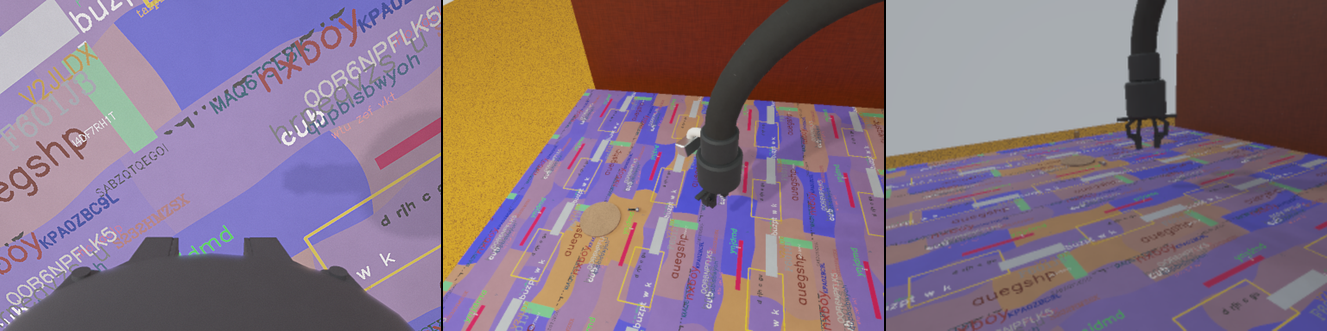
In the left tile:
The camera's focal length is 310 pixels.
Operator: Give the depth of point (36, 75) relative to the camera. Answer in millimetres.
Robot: Roughly 157 mm
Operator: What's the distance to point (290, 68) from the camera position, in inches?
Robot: Roughly 6.5 in
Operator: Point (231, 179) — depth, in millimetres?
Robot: Roughly 179 mm
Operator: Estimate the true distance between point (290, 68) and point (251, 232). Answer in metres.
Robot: Roughly 0.096 m
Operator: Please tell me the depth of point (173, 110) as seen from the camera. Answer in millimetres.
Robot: Roughly 166 mm
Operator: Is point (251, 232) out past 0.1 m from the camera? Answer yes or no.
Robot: Yes
